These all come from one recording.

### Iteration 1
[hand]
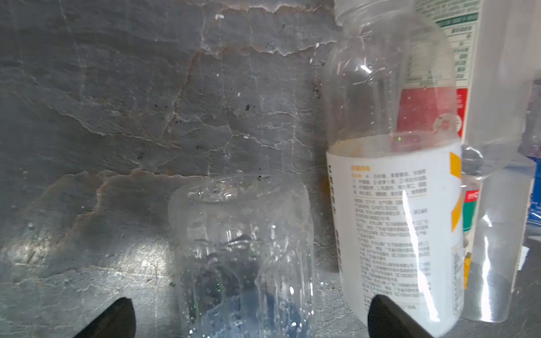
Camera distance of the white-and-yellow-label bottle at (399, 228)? roughly 5.1 inches
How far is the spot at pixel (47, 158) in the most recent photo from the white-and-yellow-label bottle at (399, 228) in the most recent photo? roughly 6.4 inches

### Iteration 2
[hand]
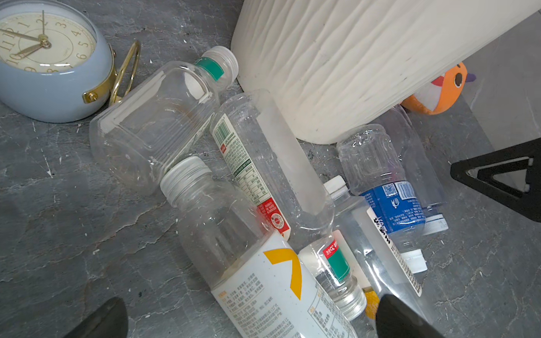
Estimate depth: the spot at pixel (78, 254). roughly 7.0 inches

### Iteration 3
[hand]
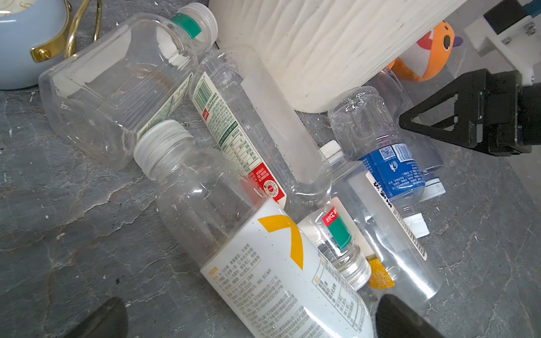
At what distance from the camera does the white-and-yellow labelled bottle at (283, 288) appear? roughly 5.7 inches

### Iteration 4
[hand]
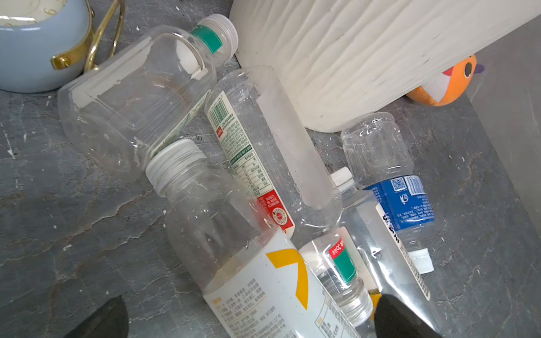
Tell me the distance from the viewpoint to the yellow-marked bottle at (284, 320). roughly 5.7 inches
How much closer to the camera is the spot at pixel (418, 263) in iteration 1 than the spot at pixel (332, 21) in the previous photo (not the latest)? 3.4 inches
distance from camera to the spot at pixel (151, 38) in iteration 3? roughly 7.1 inches
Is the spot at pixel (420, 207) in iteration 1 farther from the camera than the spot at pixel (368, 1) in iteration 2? no
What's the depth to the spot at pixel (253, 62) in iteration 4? roughly 10.8 inches
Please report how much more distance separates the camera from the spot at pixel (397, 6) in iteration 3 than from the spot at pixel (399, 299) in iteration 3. roughly 4.5 inches
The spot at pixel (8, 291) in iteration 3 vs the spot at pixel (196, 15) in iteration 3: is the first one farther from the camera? no
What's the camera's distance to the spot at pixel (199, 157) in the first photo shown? roughly 5.3 inches
